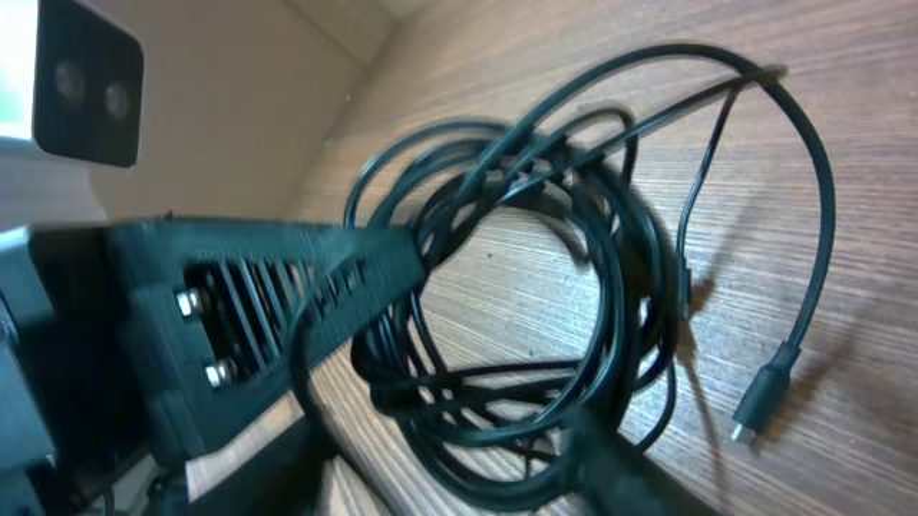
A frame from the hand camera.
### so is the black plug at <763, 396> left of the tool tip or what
no

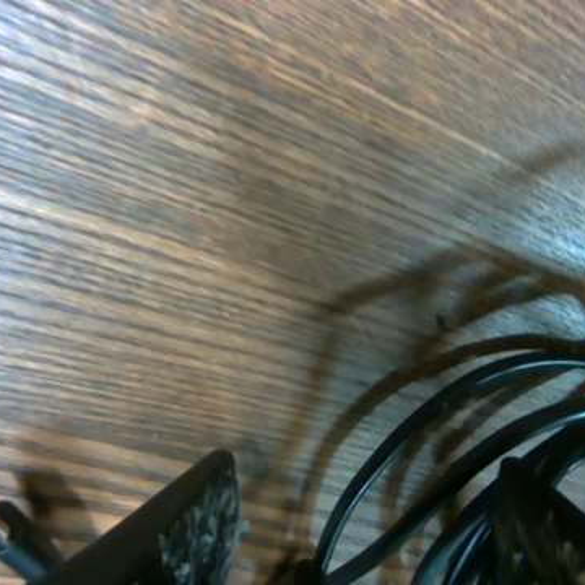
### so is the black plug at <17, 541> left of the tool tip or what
yes

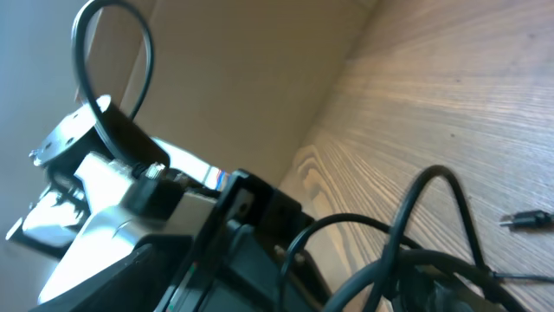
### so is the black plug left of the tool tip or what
no

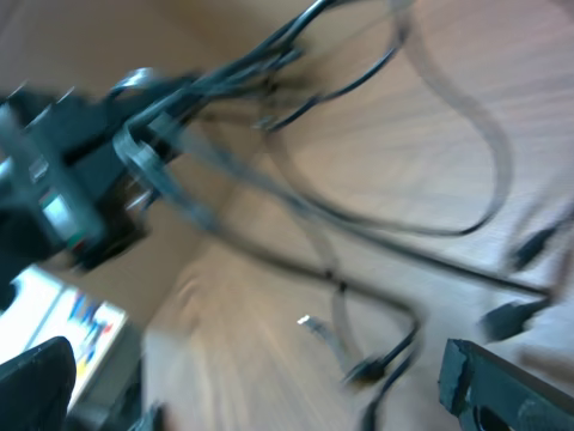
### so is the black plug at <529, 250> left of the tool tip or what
no

